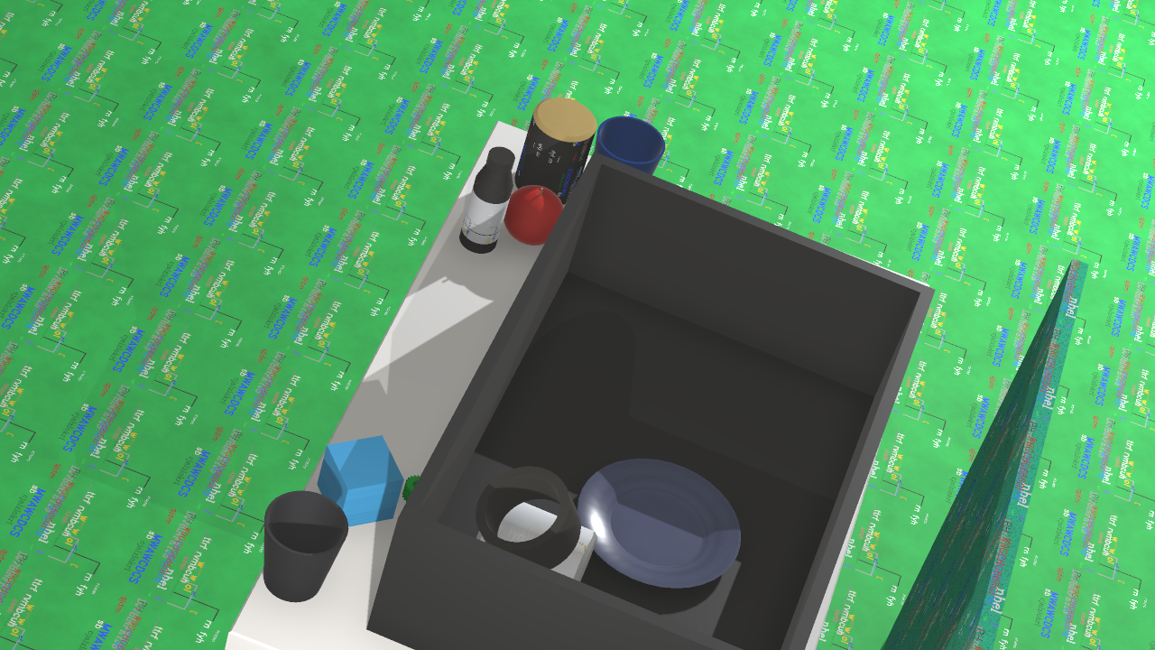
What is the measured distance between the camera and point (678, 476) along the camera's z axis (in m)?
3.031

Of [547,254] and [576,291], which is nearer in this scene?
[547,254]

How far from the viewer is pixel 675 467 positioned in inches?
119.55

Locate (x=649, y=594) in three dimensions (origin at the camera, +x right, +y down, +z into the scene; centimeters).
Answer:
(7.3, 27.5, 292.3)

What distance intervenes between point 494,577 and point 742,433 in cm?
50.0

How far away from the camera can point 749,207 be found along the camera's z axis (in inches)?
170.12

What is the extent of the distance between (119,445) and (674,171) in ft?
3.440

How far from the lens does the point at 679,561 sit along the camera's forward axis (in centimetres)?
295.8

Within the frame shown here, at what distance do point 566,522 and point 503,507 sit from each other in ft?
0.294

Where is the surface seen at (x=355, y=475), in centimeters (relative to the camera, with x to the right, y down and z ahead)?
(-22.2, 15.0, 286.7)

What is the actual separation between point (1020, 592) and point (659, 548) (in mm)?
1068

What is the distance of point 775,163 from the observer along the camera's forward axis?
440.6 cm

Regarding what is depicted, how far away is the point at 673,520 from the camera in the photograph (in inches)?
118.00

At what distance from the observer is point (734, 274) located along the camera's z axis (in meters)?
3.156

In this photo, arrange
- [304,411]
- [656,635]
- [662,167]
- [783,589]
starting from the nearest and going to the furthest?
[656,635] → [783,589] → [304,411] → [662,167]

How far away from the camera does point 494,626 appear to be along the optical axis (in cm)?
274.8

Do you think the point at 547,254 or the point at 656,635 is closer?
the point at 656,635
